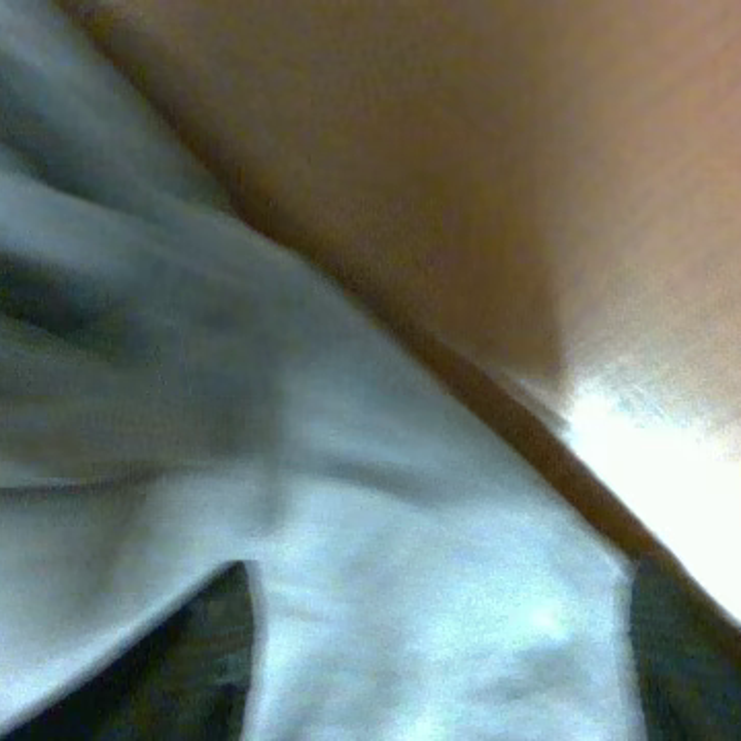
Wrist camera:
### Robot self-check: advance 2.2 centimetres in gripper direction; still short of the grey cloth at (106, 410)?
yes

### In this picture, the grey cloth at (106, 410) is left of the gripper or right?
left

